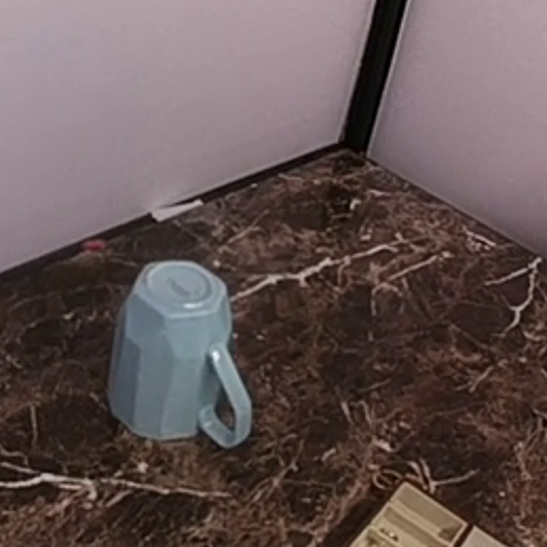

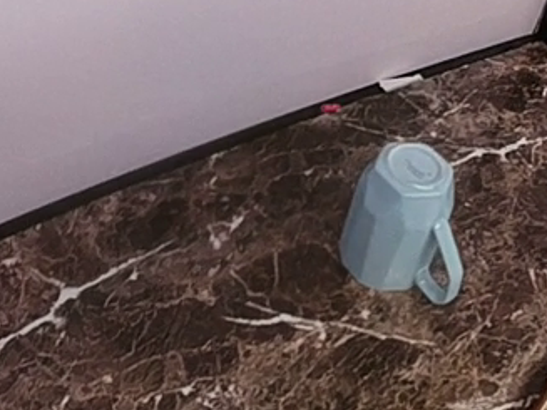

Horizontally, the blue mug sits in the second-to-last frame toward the left.
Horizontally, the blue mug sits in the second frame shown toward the right.
